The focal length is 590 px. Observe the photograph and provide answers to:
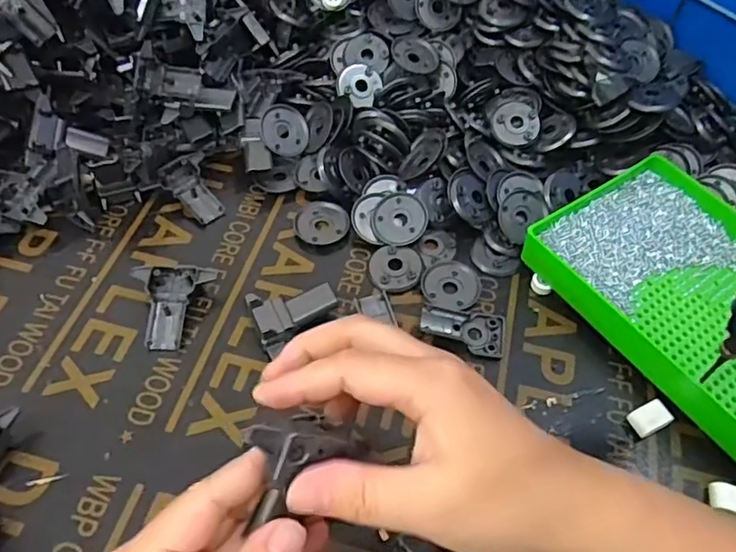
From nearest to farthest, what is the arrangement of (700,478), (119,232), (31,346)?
(700,478) → (31,346) → (119,232)

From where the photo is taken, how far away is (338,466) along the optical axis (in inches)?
9.22

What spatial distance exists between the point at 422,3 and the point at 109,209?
329mm

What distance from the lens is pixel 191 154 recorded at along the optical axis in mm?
488

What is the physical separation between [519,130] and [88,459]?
1.309 feet

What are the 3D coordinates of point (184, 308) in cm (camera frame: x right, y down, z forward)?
(-12.7, 2.2, 41.1)

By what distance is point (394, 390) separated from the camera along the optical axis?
24.3 centimetres

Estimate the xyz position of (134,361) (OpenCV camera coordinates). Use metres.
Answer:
(-0.156, 0.057, 0.396)

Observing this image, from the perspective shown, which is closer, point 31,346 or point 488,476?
point 488,476

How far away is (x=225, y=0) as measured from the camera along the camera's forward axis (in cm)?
51.3

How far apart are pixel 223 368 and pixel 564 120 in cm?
33.7

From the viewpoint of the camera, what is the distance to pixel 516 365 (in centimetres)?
40.2

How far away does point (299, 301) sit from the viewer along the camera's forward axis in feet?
1.348

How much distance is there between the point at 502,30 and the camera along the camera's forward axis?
51.9 centimetres

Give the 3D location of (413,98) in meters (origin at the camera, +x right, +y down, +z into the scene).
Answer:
(0.038, -0.148, 0.490)

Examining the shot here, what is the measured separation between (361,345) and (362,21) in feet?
1.230

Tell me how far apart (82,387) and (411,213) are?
26.0cm

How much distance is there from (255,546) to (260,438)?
0.045m

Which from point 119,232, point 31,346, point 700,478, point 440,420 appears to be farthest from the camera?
point 119,232

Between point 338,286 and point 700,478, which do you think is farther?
point 338,286

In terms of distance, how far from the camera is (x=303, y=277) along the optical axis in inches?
17.38

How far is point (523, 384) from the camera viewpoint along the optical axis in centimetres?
39.3

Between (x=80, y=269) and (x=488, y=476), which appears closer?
(x=488, y=476)
